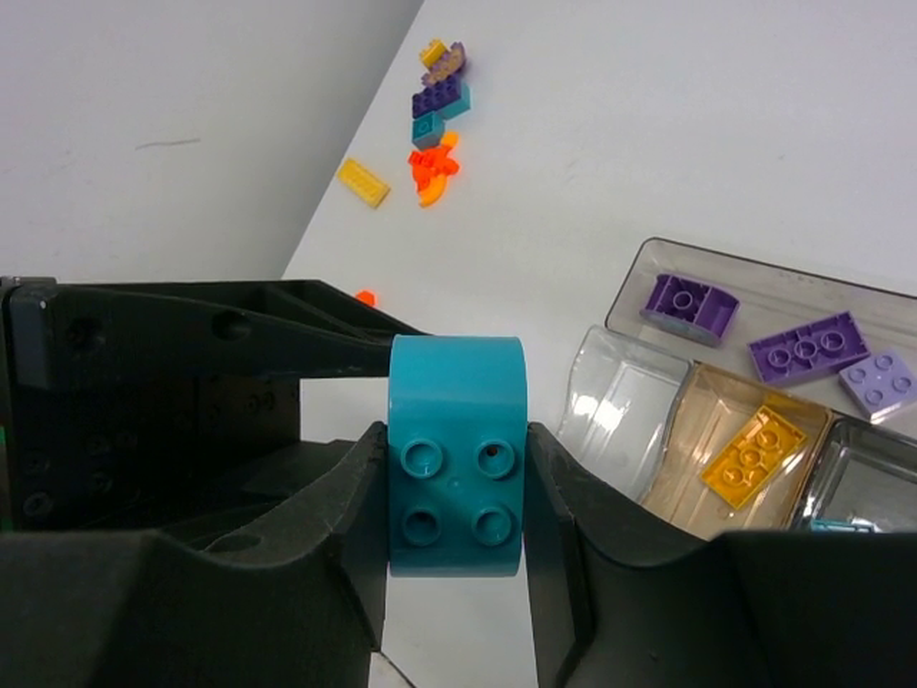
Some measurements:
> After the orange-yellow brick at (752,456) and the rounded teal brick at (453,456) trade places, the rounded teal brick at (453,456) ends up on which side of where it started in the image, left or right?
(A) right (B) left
(A) right
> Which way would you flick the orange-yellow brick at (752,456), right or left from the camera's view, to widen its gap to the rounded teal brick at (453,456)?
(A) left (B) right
(B) right
